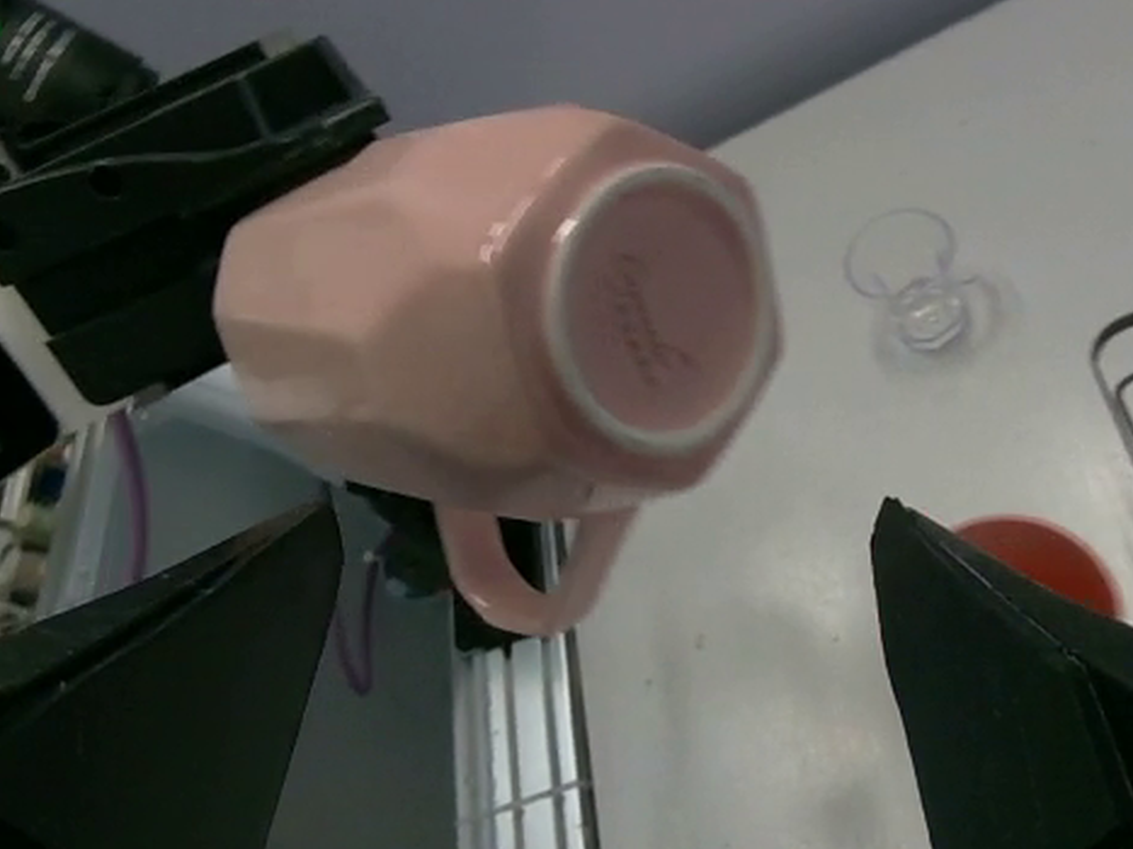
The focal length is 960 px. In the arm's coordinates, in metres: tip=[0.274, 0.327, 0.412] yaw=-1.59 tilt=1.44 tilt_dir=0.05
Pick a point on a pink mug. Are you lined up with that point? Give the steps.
Pink mug: at (508, 314)
Going straight down, the gripper lands at: (1020, 835)
Gap right in the image ≈ 0.000 m
Gap up in the image ≈ 0.023 m
Image right, in the arm's axes = (cos(yaw), sin(yaw)) = (cos(-1.59), sin(-1.59)) = (-0.019, -1.000)
Image up, in the arm's axes = (-sin(yaw), cos(yaw)) = (1.000, -0.019)
Move = gap right × image right + gap up × image up = 0.000 × (-0.019, -1.000) + 0.023 × (1.000, -0.019) = (0.023, 0.000) m
Target = tip + move = (0.274, 0.327) + (0.023, 0.000) = (0.297, 0.327) m
Distance to move = √(0.023² + 0.000²) = 0.023 m
Lined up (within 0.02 m)? 0.023 ≥ 0.02, so no
